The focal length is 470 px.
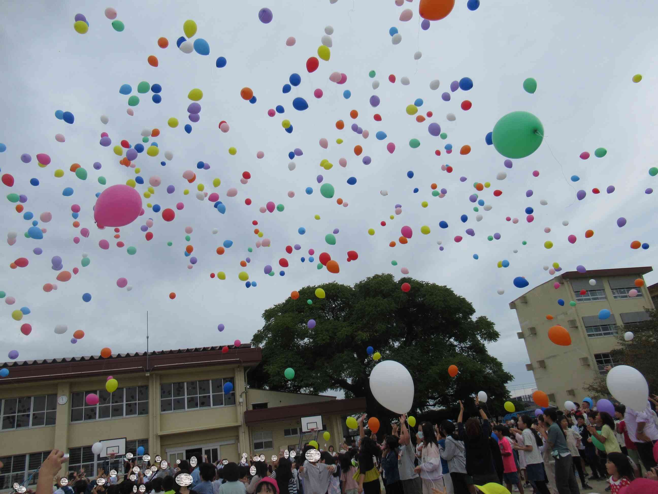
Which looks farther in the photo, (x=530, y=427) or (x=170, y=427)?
(x=170, y=427)

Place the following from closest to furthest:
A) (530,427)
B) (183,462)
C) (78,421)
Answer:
(183,462) → (530,427) → (78,421)

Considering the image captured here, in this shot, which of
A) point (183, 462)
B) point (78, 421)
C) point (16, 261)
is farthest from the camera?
point (78, 421)

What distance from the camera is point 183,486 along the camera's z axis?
375 centimetres

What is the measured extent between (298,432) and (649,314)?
16316 mm

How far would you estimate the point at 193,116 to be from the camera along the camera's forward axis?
752 cm

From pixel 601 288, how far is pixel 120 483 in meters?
29.1

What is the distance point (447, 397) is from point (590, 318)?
1077 cm

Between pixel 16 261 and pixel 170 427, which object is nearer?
pixel 16 261

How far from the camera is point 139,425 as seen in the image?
16.4 metres

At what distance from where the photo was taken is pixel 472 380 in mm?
19125

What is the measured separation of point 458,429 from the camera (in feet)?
18.5

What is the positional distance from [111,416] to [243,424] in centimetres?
457

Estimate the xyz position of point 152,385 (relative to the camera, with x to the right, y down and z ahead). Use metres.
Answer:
(-6.35, 4.97, 16.89)

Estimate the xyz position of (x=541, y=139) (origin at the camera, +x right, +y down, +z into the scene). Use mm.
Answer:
(2598, -1309, 5719)

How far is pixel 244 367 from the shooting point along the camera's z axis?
1847cm

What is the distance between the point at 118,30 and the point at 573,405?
36.5 feet

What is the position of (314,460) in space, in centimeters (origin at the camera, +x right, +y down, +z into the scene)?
(-14, 204, 446)

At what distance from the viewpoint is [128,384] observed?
1689 cm

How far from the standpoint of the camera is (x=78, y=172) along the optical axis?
7.66m

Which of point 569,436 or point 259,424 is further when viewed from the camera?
point 259,424

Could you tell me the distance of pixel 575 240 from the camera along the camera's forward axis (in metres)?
8.18

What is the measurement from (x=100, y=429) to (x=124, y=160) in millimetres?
12207
